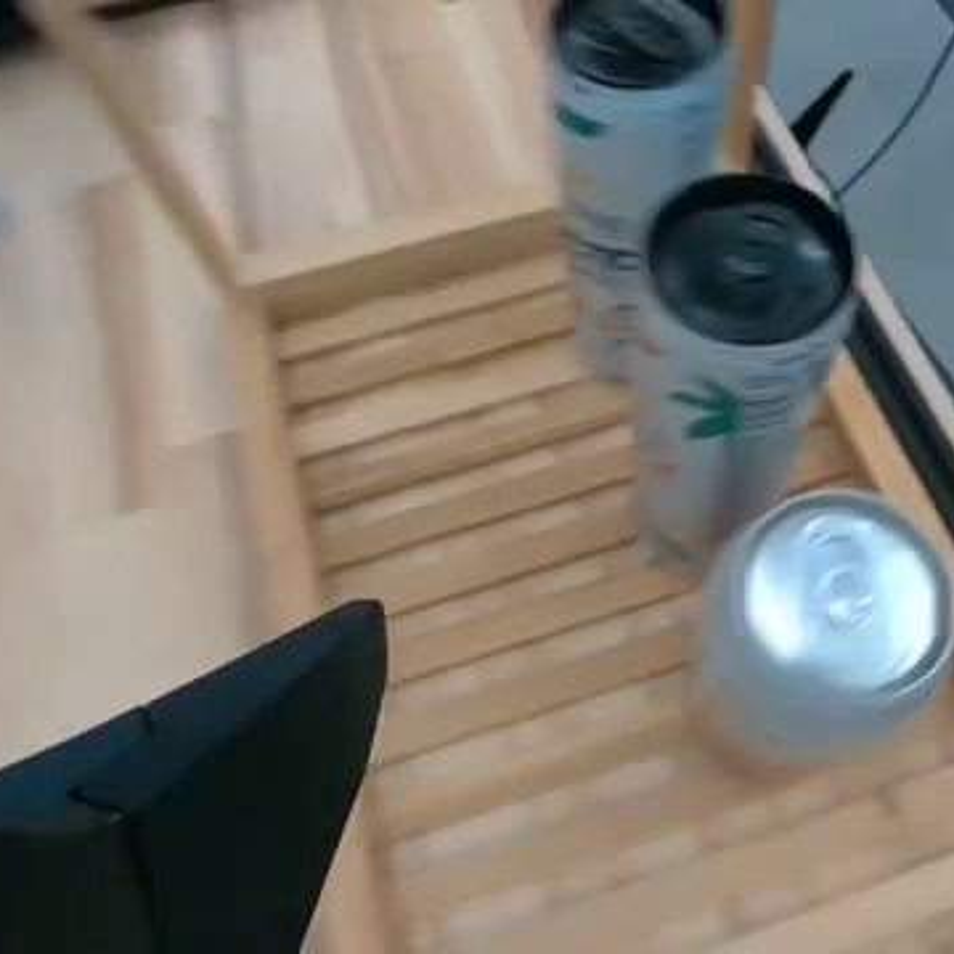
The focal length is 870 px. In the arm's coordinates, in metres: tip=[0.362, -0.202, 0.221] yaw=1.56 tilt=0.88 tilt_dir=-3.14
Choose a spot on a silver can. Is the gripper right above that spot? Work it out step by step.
Silver can: pixel (825, 639)
Going straight down, the gripper lands at: (649, 853)
Gap right in the picture ≈ 0.039 m
Gap up in the picture ≈ 0.032 m
Picture right, in the arm's axes = (cos(yaw), sin(yaw)) = (cos(1.56), sin(1.56)) = (0.011, 1.000)
Picture up, in the arm's axes = (-sin(yaw), cos(yaw)) = (-1.000, 0.011)
Move = gap right × picture right + gap up × picture up = 0.039 × (0.011, 1.000) + 0.032 × (-1.000, 0.011) = (-0.032, 0.039) m
Goal = tip + move = (0.362, -0.202) + (-0.032, 0.039) = (0.330, -0.163) m
Distance to move = √((-0.032)² + 0.039²) = 0.050 m
Lined up (within 0.02 m)? 0.050 ≥ 0.02, so no
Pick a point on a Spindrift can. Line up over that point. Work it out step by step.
Spindrift can: pixel (743, 319)
Going straight down, the gripper lands at: (649, 853)
Gap right in the picture ≈ 0.021 m
Gap up in the picture ≈ 0.103 m
Picture right, in the arm's axes = (cos(yaw), sin(yaw)) = (cos(1.56), sin(1.56)) = (0.011, 1.000)
Picture up, in the arm's axes = (-sin(yaw), cos(yaw)) = (-1.000, 0.011)
Move = gap right × picture right + gap up × picture up = 0.021 × (0.011, 1.000) + 0.103 × (-1.000, 0.011) = (-0.103, 0.022) m
Goal = tip + move = (0.362, -0.202) + (-0.103, 0.022) = (0.259, -0.180) m
Distance to move = √((-0.103)² + 0.022²) = 0.105 m
Lined up before the move (within 0.02 m)? 0.105 ≥ 0.02, so no
